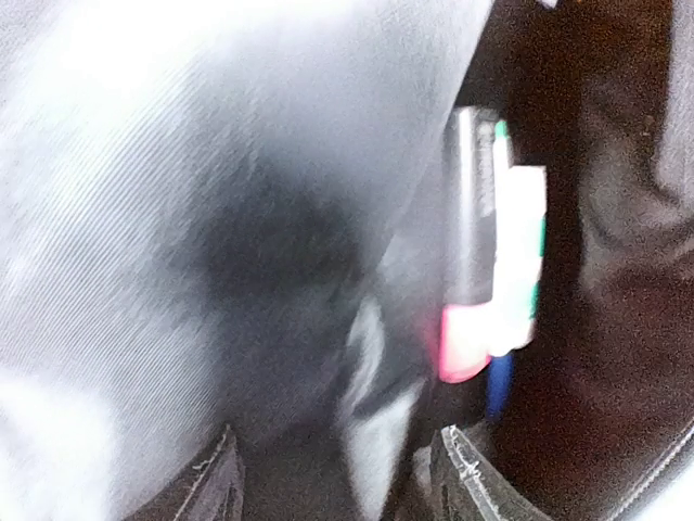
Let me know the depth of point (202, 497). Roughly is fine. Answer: 65 millimeters.
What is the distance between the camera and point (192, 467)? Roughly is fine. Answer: 71 millimeters.
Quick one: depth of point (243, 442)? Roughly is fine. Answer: 97 millimeters.
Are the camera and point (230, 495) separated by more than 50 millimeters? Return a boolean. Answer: True
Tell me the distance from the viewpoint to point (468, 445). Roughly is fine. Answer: 79 millimeters.
